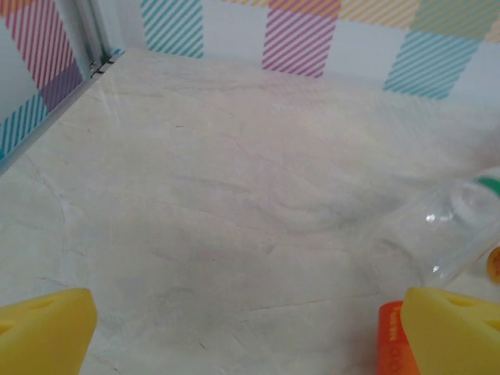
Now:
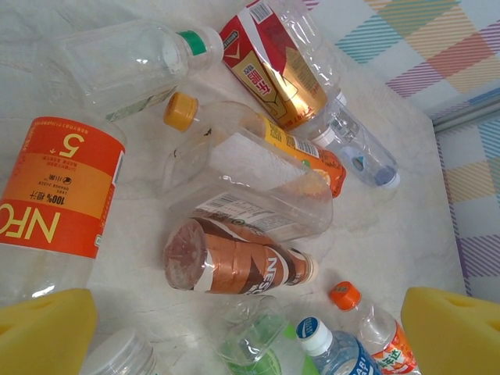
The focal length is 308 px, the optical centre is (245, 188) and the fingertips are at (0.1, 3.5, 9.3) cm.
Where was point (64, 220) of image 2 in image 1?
out of view
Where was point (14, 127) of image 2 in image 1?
[346, 308]
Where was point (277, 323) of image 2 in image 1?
out of view
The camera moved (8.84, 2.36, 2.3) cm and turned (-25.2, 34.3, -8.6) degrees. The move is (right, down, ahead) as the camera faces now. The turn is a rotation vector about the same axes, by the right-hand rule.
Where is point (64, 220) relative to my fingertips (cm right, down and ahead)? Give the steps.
Match in image 1: out of view, so can't triangulate
Estimated depth: about 16.8 cm
Right of the camera = (x - centre x) * depth / focal length = (64 - 245) * 16.8 / 308 = -9.9 cm
Down from the camera = (y - centre y) * depth / focal length = (220 - 188) * 16.8 / 308 = 1.7 cm
Offset = (right, down, depth) - fingertips = (-9.9, 1.7, 16.8) - (0.1, 3.5, 9.3) = (-10.0, -1.8, 7.5) cm
Between the fingers? no
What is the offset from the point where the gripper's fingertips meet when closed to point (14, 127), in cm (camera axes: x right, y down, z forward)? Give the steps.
Match in image 1: (346, 308)
Lens distortion: small
Corrected for the turn = (346, 308) rotated by (25.2, -34.3, 8.6) degrees = (145, 162)
Parallax in x = 145 - 14 = 131 px
Pixels from centre = 145 - 245 = -100 px
Depth = (focal length * move right - pixels from centre * move ahead) / parallax = (308 * 8.84 - (-100) * 2.3) / 131 = (2722.72 - (-230)) / 131 = 2952.72 / 131 = 22.5 cm
Right of the camera: about -17.1 cm
Down from the camera: about -4.5 cm
Offset = (right, down, depth) - fingertips = (-17.1, -4.5, 22.5) - (0.1, 3.5, 9.3) = (-17.2, -8.0, 13.2) cm
Between the fingers? no
